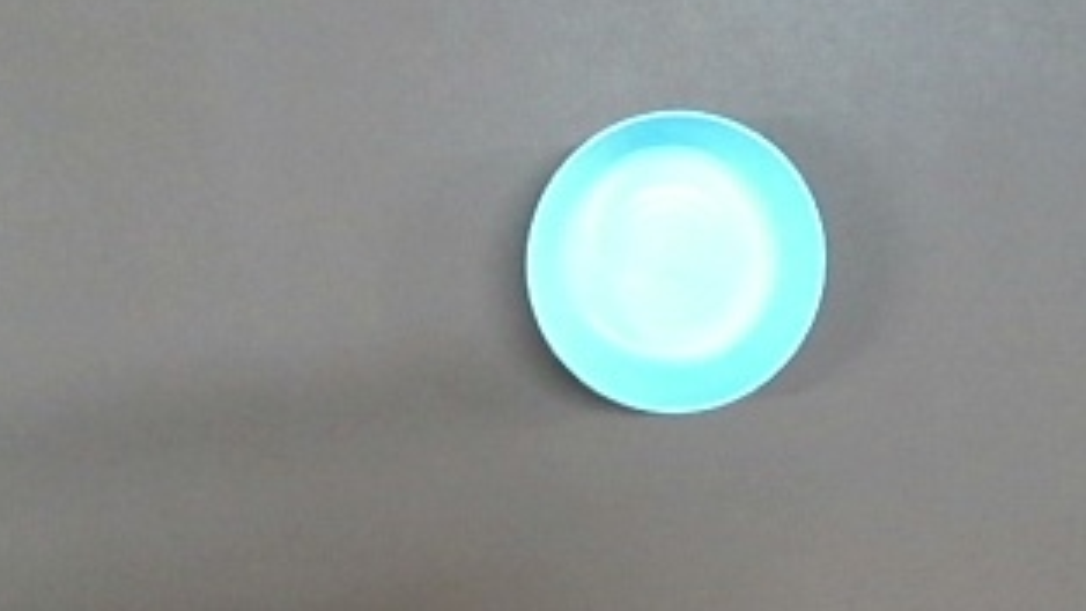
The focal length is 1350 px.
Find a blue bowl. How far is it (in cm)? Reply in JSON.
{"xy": [674, 255], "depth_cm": 56.8}
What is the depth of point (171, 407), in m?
0.588
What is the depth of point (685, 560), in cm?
60.7
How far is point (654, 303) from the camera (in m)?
0.573
